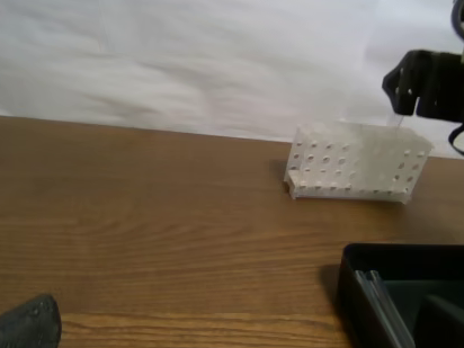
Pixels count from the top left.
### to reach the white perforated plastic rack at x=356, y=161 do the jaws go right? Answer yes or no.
Yes.

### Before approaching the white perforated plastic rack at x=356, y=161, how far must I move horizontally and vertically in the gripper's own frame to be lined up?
13.8 cm right / 11.8 cm down.

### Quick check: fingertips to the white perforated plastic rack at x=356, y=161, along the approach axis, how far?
38.6 cm.

